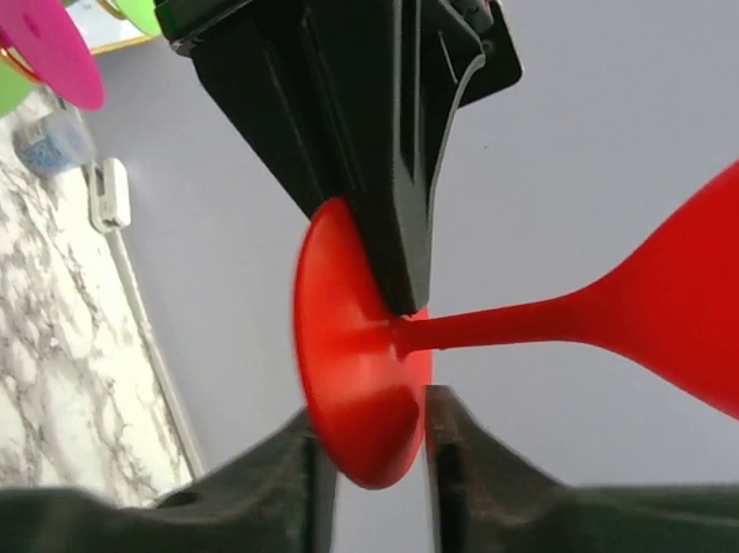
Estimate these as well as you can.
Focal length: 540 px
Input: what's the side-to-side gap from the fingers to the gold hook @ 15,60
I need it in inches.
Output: left: 5.6in
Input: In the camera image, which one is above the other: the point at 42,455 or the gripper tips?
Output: the gripper tips
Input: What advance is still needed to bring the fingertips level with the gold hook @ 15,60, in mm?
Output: 131mm
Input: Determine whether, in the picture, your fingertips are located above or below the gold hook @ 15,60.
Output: below
